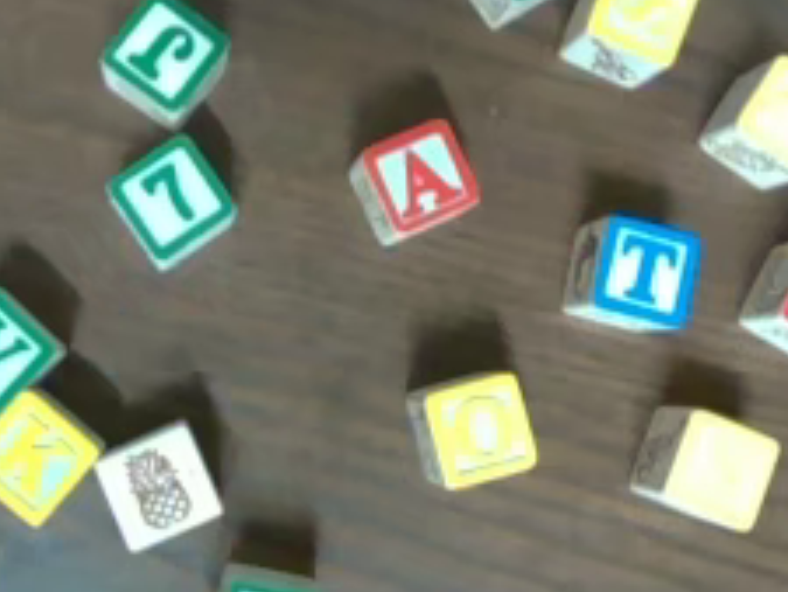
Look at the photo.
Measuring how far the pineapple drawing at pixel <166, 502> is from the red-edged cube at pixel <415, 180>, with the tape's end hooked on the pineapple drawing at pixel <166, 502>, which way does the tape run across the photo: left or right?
right

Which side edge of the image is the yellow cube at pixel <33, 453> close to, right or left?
left

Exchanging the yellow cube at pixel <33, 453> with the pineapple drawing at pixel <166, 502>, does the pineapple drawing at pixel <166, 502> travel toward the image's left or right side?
left

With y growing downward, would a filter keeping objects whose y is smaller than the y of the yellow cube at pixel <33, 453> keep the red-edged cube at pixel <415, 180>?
yes

